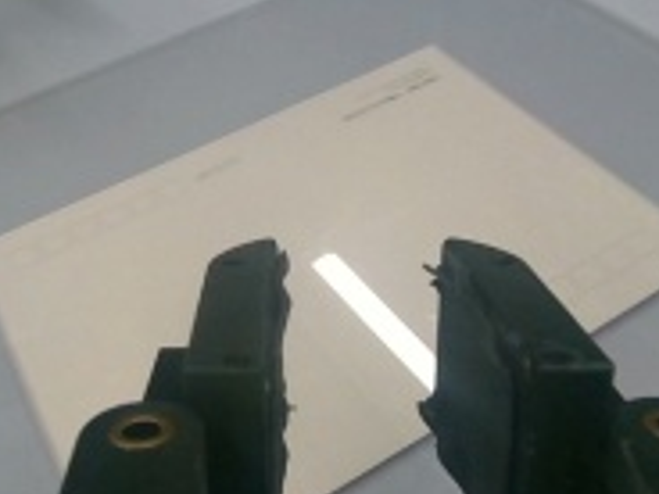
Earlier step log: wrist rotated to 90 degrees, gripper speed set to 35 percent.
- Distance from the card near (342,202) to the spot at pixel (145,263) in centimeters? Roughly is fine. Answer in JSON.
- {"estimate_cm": 6}
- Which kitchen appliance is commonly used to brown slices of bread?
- A toaster
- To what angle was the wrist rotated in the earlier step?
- 90 degrees
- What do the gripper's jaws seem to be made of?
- Dark plastic or rubber
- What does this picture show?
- Two dark gripper jaws are held open above a flat, cream-colored rectangular sheet or board lying on a gray surface, with a bright streak of reflected light on it.
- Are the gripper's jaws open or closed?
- The jaws are open, with a gap between them.
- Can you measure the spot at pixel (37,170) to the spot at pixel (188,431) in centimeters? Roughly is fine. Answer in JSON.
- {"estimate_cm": 22}
